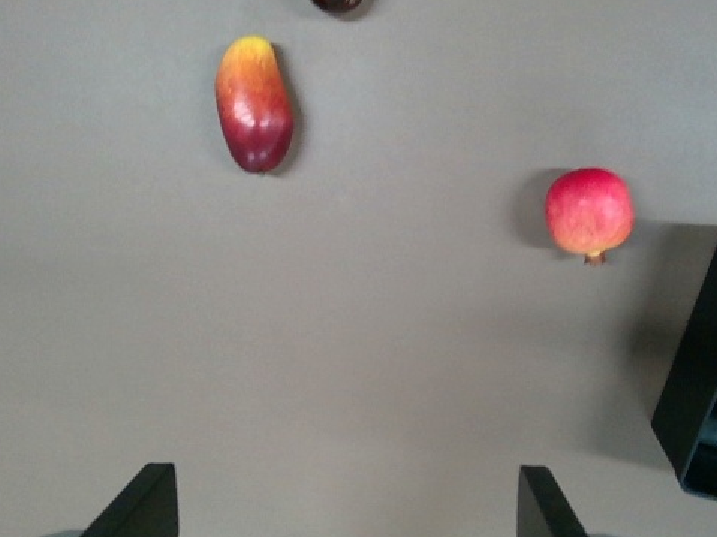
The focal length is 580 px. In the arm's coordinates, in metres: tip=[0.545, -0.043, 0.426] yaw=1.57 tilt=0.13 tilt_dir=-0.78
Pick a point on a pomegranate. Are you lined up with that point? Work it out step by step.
Pomegranate: at (590, 211)
Where the gripper would land: (412, 261)
Gap right in the image ~ 0.155 m
Gap up in the image ~ 0.054 m
Image right, in the arm's axes = (cos(yaw), sin(yaw)) = (cos(1.57), sin(1.57)) = (0.001, 1.000)
Image up, in the arm's axes = (-sin(yaw), cos(yaw)) = (-1.000, 0.001)
Move = gap right * image right + gap up * image up = 0.155 * (0.001, 1.000) + 0.054 * (-1.000, 0.001) = (-0.054, 0.155) m
New position = tip + move = (0.545, -0.043) + (-0.054, 0.155) = (0.491, 0.112) m
Length of the move = sqrt((-0.054)**2 + 0.155**2) = 0.164 m
Lined up (within 0.02 m)? 0.164 >= 0.02, so no
